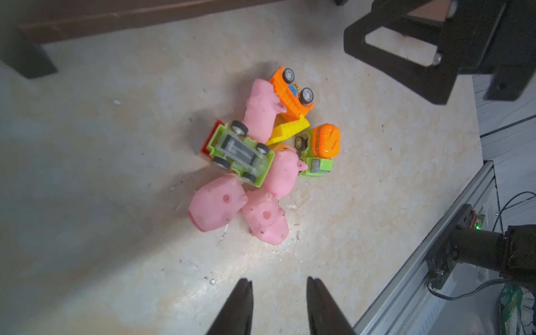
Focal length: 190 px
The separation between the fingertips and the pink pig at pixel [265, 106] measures 110 millimeters.
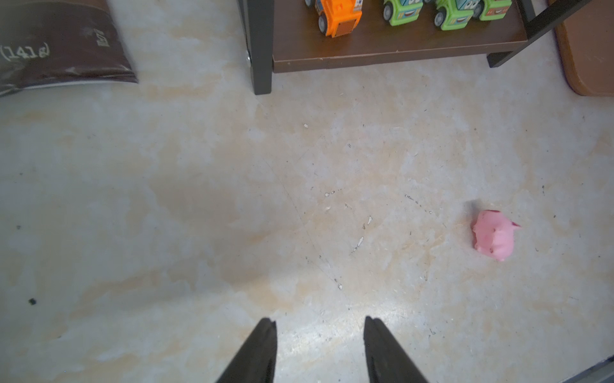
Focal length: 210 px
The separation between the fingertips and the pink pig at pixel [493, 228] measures 207 millimeters.
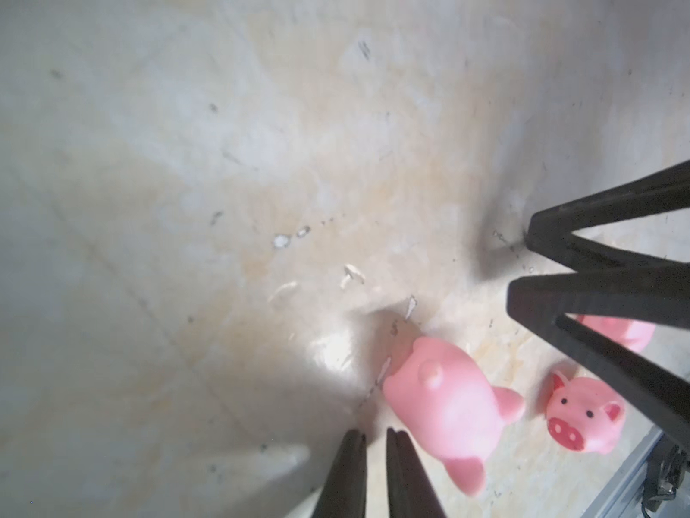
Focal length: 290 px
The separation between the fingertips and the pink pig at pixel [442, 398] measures 32 millimeters.
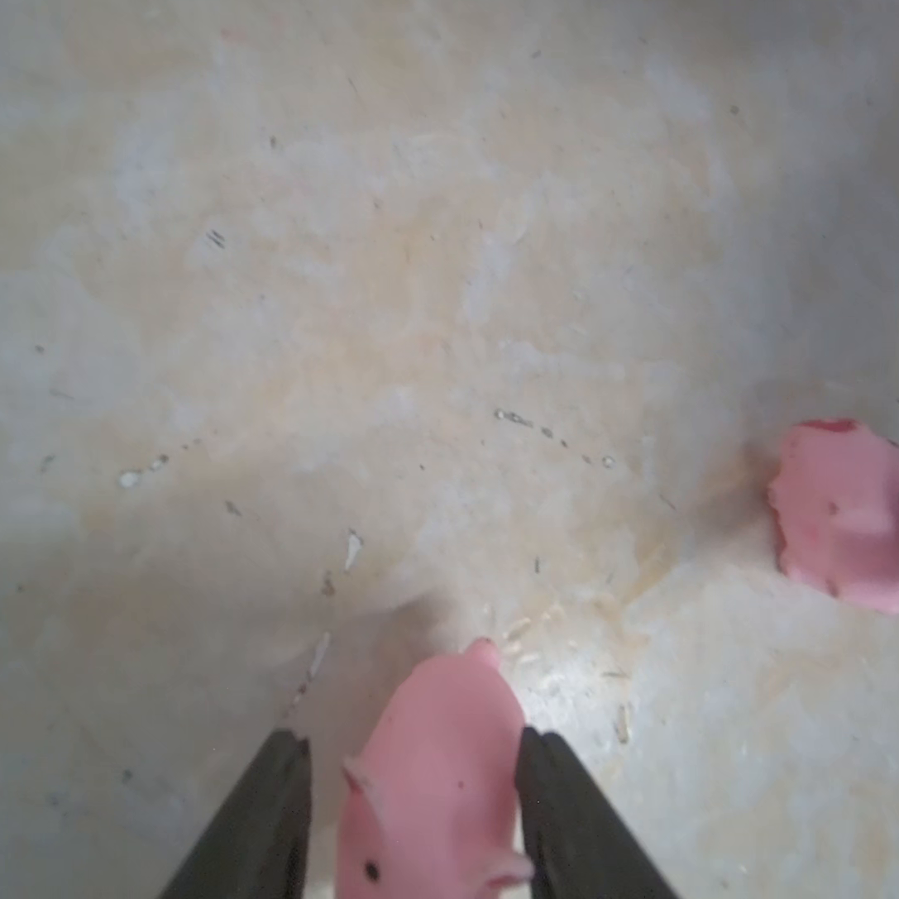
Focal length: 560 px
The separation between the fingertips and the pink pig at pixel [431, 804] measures 13 millimeters.
